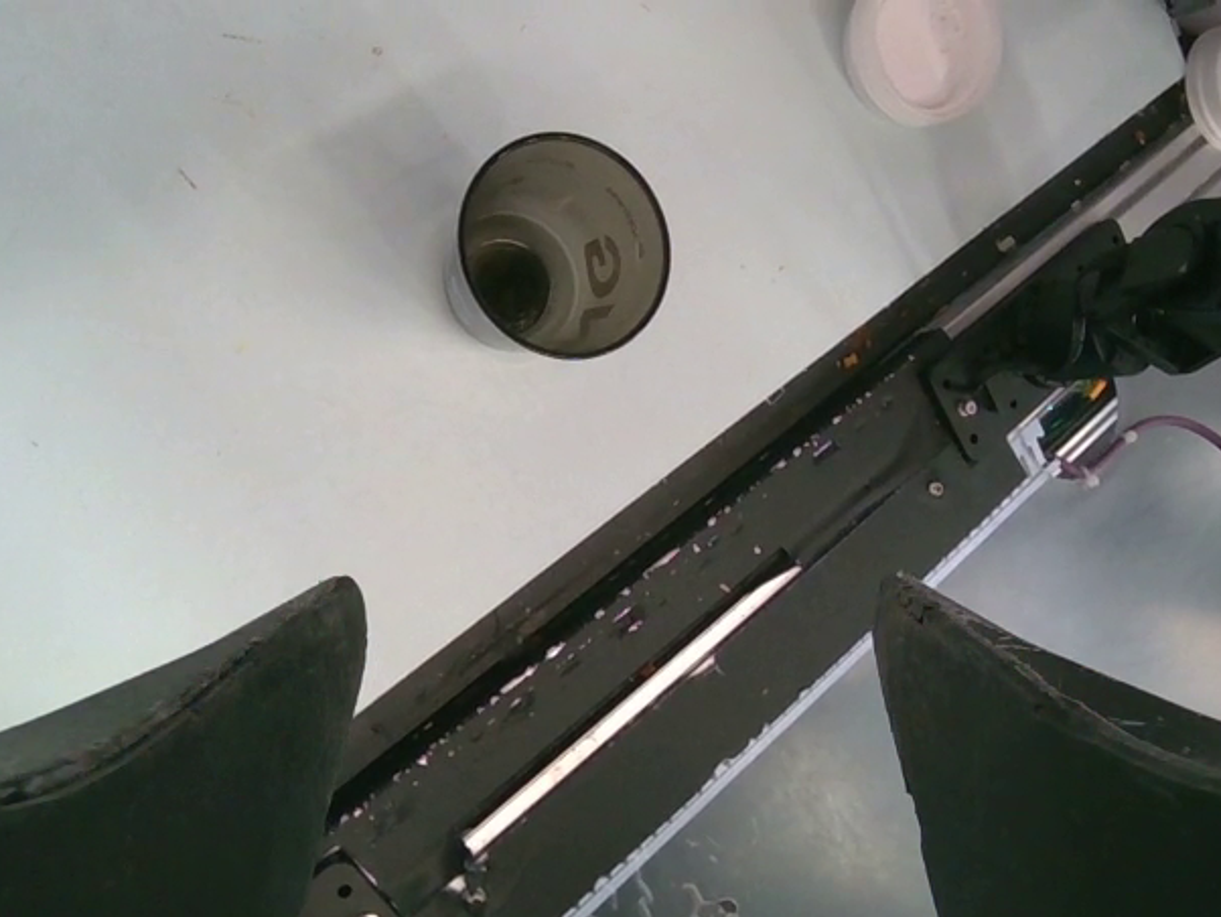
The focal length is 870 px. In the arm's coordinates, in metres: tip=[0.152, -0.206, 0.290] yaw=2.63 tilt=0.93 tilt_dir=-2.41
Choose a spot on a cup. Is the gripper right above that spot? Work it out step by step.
Cup: at (560, 268)
Going straight down, the gripper lands at: (382, 518)
Error right in the image ≈ 0.084 m
Error up in the image ≈ 0.122 m
Image right, in the arm's axes = (cos(yaw), sin(yaw)) = (cos(2.63), sin(2.63)) = (-0.872, 0.490)
Image up, in the arm's axes = (-sin(yaw), cos(yaw)) = (-0.490, -0.872)
Move = error right · image right + error up · image up = 0.084 · (-0.872, 0.490) + 0.122 · (-0.490, -0.872) = (-0.133, -0.065) m
Target = tip + move = (0.152, -0.206) + (-0.133, -0.065) = (0.019, -0.271) m
Length of the move = √((-0.133)² + (-0.065)²) = 0.148 m
Lined up (within 0.02 m)? 0.148 ≥ 0.02, so no
